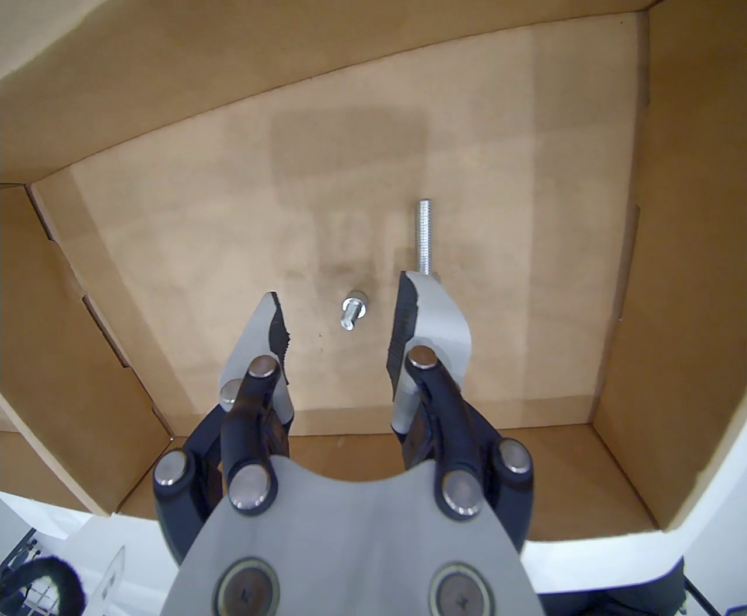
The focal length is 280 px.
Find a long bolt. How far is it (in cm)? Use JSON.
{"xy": [423, 206], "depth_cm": 12.0}
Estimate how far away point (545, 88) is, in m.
0.101
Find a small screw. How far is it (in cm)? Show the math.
Position in the image: (353, 304)
Edge pixels: (342, 326), (364, 293)
Apparent size = √((364 − 342)² + (326 − 293)²) = 40 px
Physical size ≈ 2.1 cm
Depth = focal length × physical size / apparent size = 280 × 2.1 / 40 = 14.7 cm
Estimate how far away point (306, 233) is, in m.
0.139
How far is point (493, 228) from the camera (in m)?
0.125
